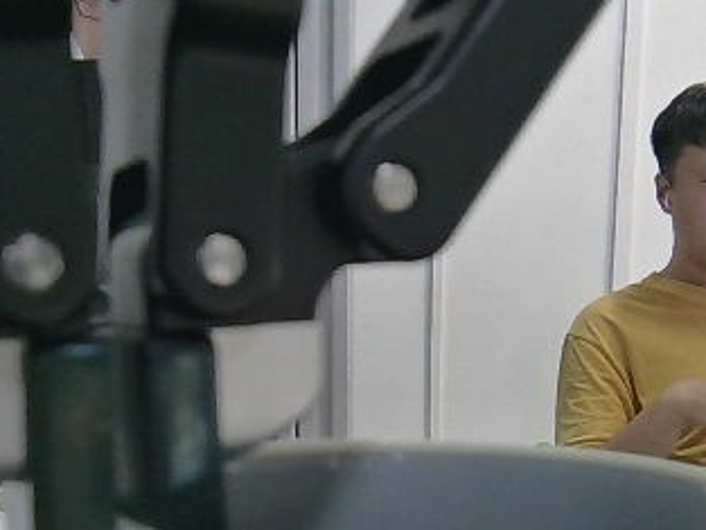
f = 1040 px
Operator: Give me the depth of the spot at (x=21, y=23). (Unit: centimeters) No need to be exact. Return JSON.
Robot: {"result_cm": 10}
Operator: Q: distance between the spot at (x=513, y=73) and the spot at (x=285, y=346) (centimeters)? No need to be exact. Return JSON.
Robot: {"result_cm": 4}
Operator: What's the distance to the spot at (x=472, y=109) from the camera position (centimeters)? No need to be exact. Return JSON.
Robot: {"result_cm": 12}
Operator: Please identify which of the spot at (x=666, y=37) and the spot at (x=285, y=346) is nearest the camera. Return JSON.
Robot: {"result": "spot at (x=285, y=346)"}
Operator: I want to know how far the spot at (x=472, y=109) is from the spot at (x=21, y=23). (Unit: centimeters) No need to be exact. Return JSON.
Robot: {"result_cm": 5}
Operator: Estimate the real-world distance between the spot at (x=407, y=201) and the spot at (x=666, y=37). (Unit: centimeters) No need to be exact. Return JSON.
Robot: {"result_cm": 250}
